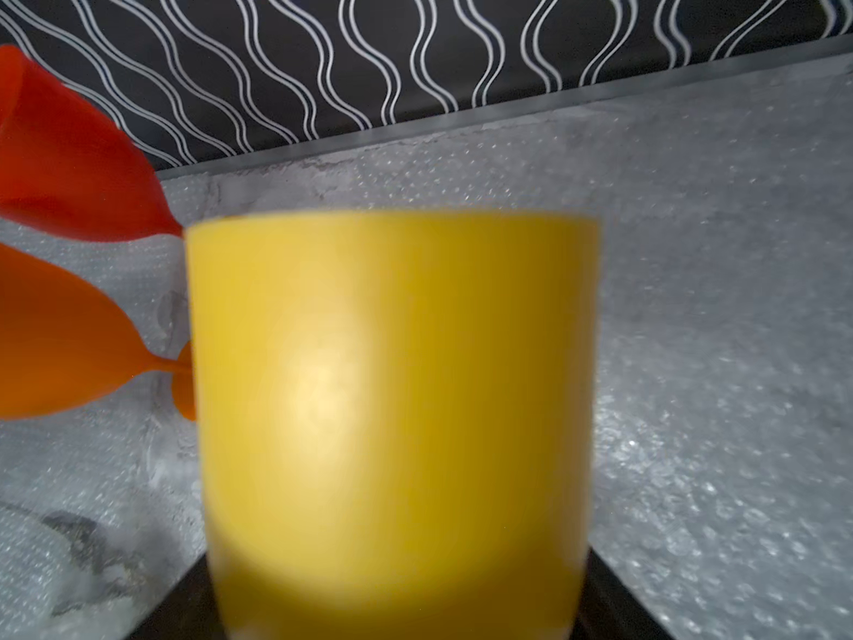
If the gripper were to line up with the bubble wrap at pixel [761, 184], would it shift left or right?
Right.

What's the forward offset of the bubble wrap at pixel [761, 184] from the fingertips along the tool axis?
Roughly 15.5 cm.

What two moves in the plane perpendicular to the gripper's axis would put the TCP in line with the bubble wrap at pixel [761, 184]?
Right: 19.6 cm, up: 6.1 cm.

